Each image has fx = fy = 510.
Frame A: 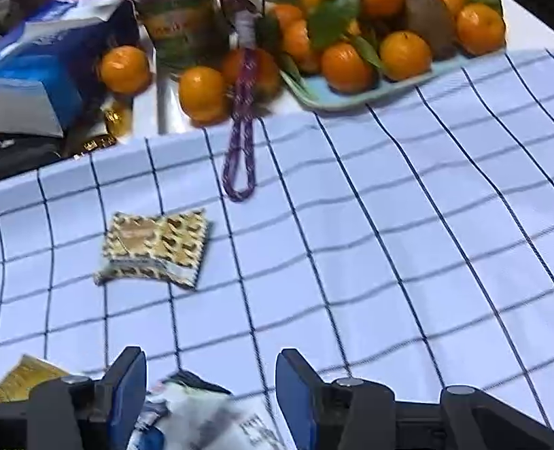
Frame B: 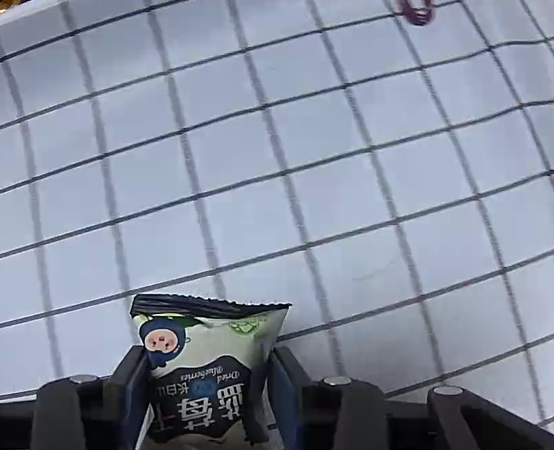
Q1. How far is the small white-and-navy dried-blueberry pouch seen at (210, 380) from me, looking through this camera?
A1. about 132mm

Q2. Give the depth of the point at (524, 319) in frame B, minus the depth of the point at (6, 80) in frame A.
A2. -143mm

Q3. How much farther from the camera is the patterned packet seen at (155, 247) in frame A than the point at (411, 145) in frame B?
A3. 57mm

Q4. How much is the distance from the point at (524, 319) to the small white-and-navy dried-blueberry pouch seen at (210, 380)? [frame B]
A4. about 149mm

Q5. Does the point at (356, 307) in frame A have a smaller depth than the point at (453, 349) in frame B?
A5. no

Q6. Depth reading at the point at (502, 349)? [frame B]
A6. about 203mm

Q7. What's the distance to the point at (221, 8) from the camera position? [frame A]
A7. about 417mm

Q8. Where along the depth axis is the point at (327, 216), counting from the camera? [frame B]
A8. about 225mm

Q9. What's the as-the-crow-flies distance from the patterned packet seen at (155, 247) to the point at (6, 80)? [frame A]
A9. about 201mm

